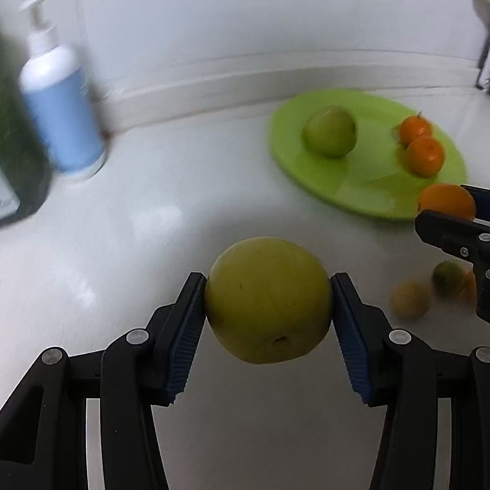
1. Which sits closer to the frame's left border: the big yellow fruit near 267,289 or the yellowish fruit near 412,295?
The big yellow fruit.
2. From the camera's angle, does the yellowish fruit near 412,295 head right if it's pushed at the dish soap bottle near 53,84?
No.
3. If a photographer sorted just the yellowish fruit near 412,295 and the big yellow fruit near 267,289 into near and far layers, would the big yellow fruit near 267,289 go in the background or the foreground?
The foreground.
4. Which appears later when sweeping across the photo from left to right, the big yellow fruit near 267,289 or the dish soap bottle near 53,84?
The big yellow fruit.
